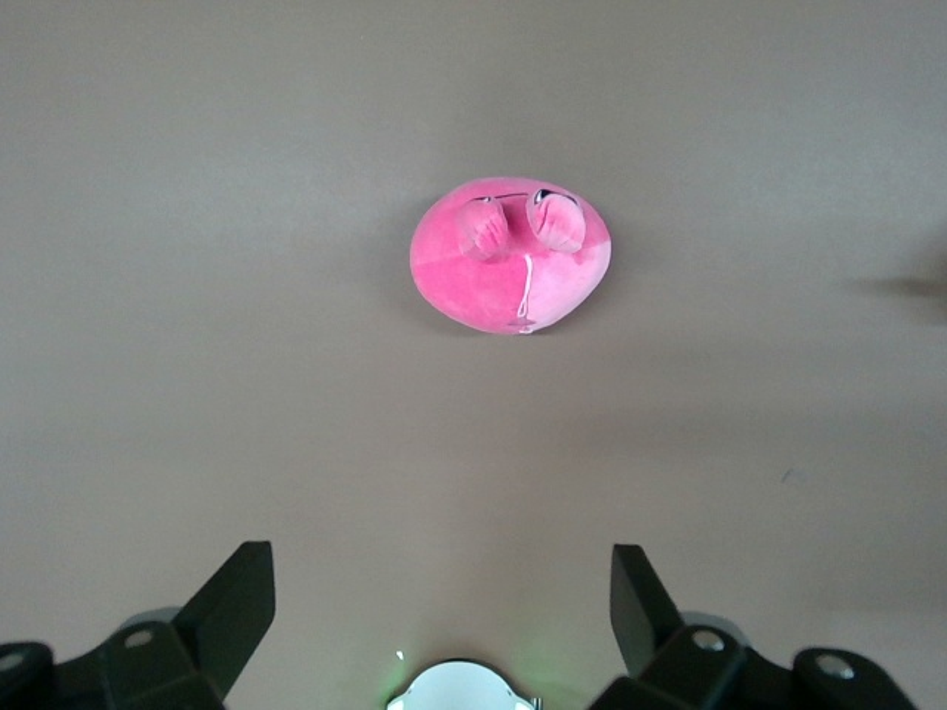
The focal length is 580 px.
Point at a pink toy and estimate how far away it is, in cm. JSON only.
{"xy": [511, 252], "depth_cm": 48.9}
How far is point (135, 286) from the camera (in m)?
0.652
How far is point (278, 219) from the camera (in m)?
0.633
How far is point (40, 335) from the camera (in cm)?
66.6
